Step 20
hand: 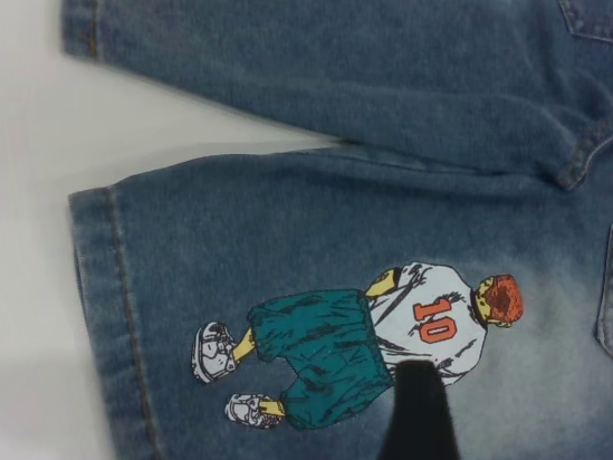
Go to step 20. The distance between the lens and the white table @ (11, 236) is 277 millimeters.
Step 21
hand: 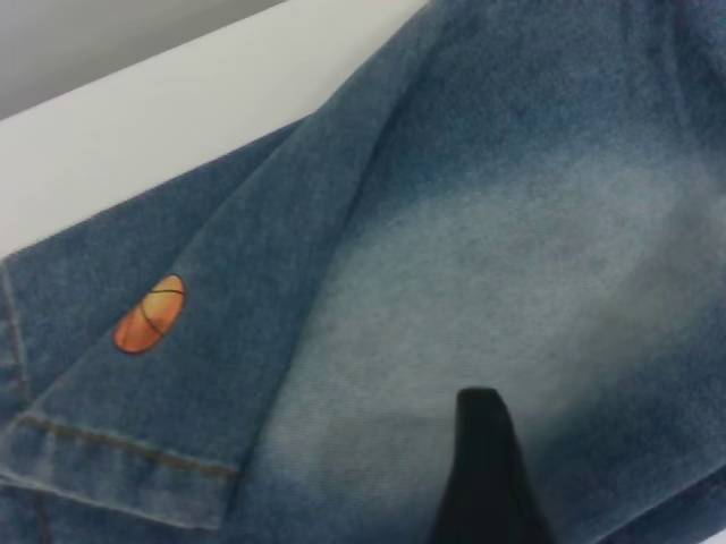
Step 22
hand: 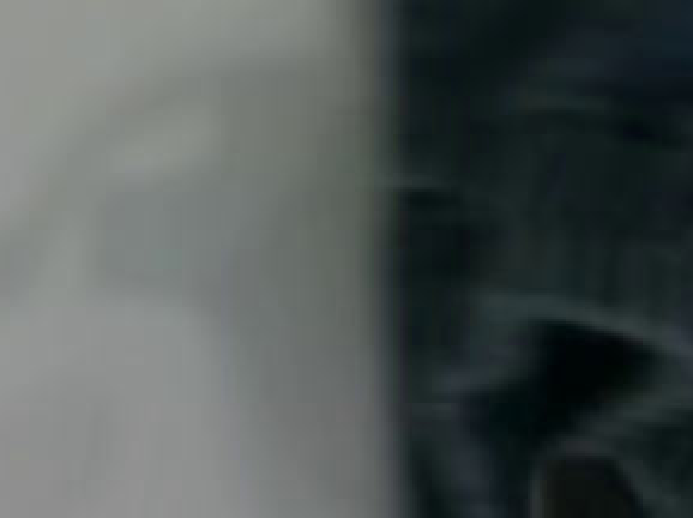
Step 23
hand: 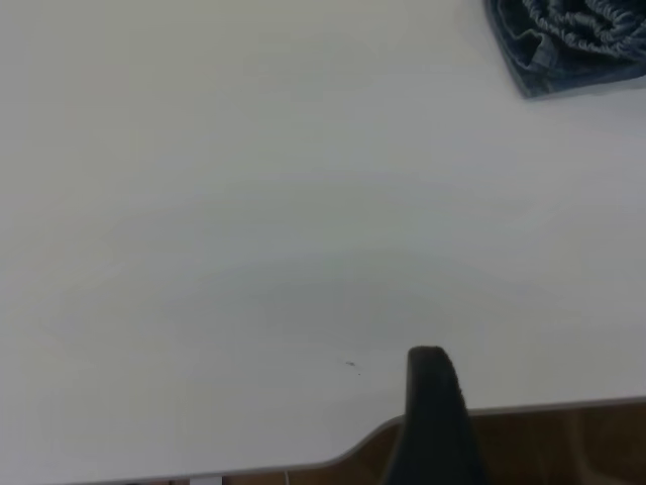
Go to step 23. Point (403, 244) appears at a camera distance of 406 millimeters.
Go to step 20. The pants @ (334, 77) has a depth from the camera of 318 millimeters.
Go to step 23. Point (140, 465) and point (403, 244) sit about 210 millimeters from each other.
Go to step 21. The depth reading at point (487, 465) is 98 millimeters.
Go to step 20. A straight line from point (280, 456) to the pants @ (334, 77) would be 169 millimeters long.
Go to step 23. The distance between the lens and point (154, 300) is 414 millimeters.
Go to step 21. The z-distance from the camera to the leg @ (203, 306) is 199 millimeters.
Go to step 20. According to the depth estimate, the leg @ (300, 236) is 296 millimeters from the camera.
